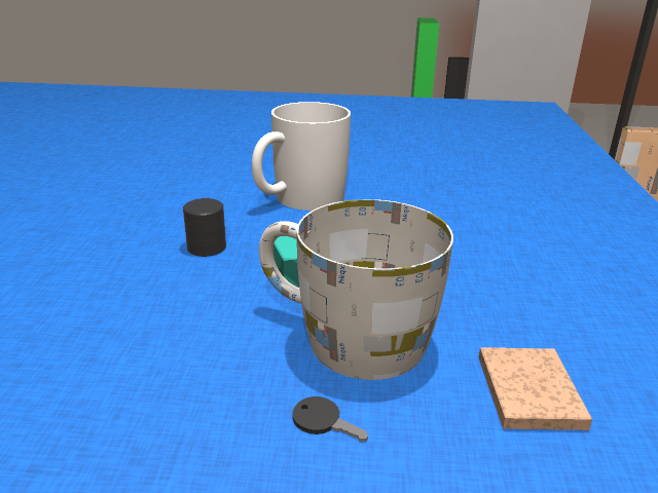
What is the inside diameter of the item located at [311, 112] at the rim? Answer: 7 cm
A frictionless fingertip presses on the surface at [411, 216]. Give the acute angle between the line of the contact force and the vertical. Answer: 90 deg
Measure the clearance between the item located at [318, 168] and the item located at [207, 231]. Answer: 6 cm
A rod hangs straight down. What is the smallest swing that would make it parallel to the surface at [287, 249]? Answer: 90 deg
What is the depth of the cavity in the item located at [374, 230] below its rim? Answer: 8 cm
